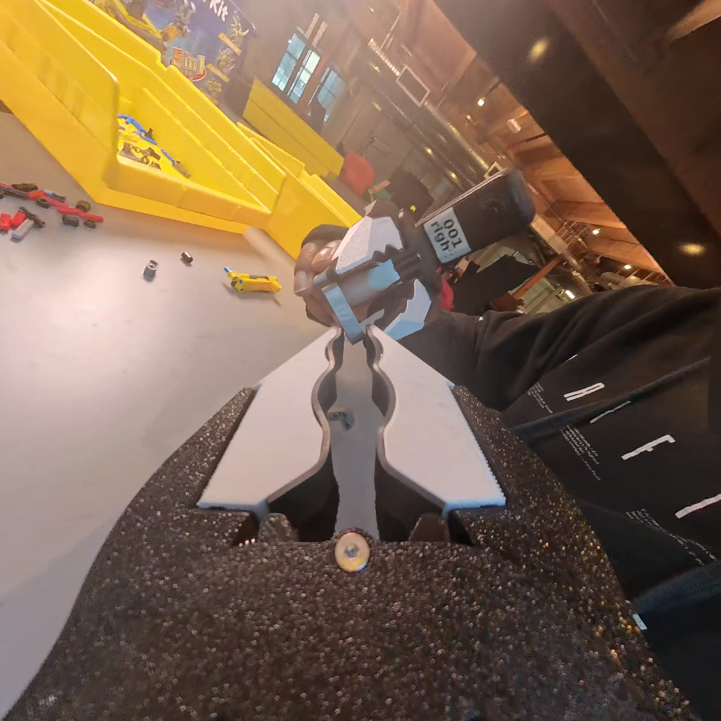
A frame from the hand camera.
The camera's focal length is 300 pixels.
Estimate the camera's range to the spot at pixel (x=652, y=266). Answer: About 460 cm.
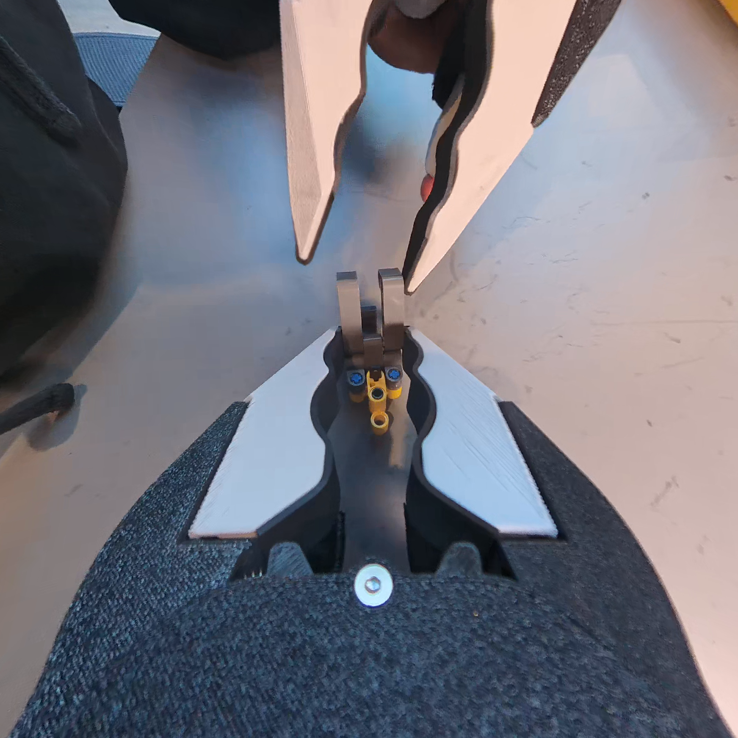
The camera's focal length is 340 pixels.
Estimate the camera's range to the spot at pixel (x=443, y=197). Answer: About 11 cm.
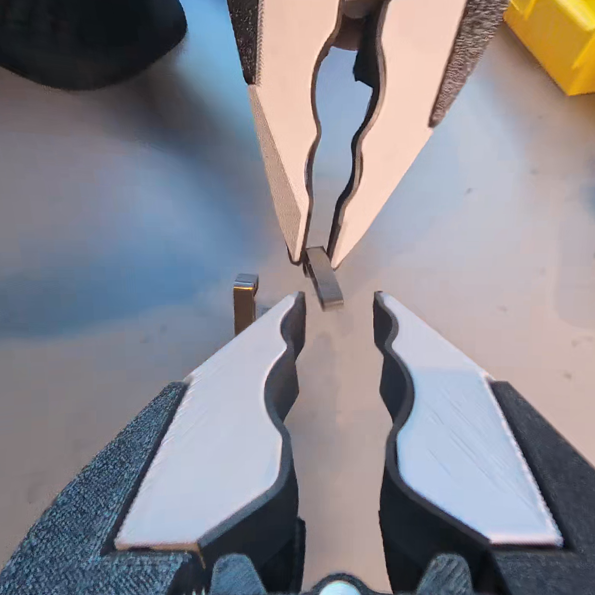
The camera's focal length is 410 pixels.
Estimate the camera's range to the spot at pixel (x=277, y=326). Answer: About 12 cm.
